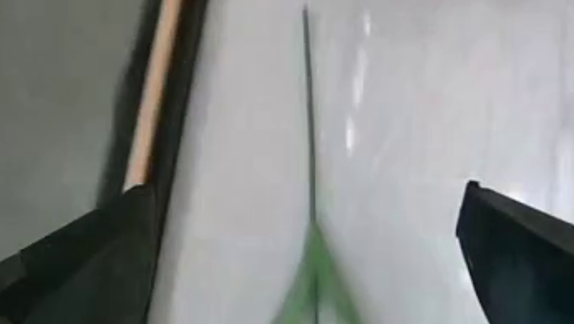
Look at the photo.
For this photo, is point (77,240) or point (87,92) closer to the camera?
Looks like point (77,240).
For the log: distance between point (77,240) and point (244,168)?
Just about 356 millimeters.
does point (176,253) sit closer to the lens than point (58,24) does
Yes
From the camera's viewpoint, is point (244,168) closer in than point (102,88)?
Yes
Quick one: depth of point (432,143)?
The camera is 415 millimeters from point (432,143).
